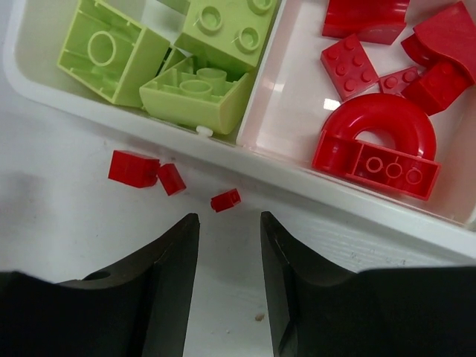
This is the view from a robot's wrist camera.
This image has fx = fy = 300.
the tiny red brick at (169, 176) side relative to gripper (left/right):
left
